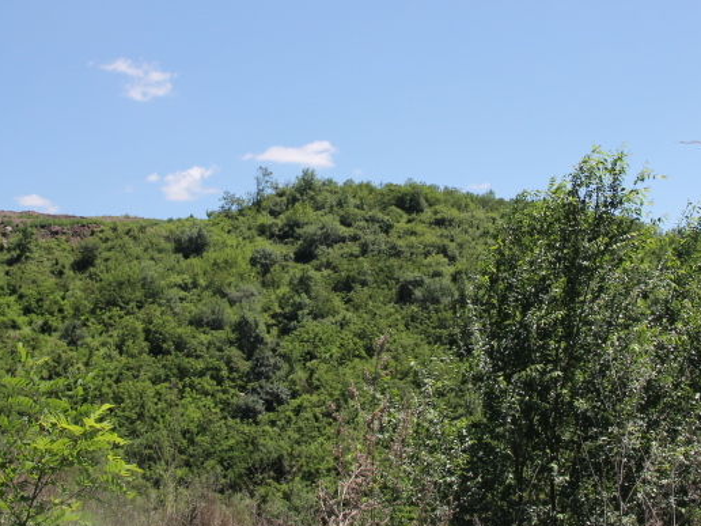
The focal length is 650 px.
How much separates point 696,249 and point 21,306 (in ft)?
67.6

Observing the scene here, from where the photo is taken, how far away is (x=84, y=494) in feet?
13.3

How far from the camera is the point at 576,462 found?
824 cm

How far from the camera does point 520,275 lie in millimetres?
9630

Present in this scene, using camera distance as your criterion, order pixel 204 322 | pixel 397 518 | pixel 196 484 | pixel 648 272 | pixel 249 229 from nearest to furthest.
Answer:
pixel 397 518 < pixel 196 484 < pixel 648 272 < pixel 204 322 < pixel 249 229

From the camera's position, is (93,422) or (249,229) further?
(249,229)

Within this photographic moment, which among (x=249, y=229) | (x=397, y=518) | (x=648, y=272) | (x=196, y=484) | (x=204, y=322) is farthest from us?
(x=249, y=229)

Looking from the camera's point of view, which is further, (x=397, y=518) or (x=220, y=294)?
(x=220, y=294)

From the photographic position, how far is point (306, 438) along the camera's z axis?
16.4m

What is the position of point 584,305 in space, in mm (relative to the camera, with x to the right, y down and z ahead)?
(3119, 535, 8915)

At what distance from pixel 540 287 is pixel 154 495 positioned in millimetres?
6074

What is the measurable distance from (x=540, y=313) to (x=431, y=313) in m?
12.7

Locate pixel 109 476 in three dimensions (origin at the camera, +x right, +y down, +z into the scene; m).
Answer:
(-1.41, 1.23, 3.83)

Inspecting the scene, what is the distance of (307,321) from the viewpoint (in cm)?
2212

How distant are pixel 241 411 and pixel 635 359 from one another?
1205cm

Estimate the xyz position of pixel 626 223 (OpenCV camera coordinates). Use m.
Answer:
(3.96, -0.59, 9.49)

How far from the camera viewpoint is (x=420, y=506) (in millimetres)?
3495

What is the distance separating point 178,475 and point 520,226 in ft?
26.8

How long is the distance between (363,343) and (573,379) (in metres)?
12.1

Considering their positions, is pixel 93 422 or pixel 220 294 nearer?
pixel 93 422

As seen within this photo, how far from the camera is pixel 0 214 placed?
111 ft

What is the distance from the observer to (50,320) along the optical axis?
2137 centimetres

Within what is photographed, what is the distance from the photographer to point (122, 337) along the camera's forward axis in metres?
20.4
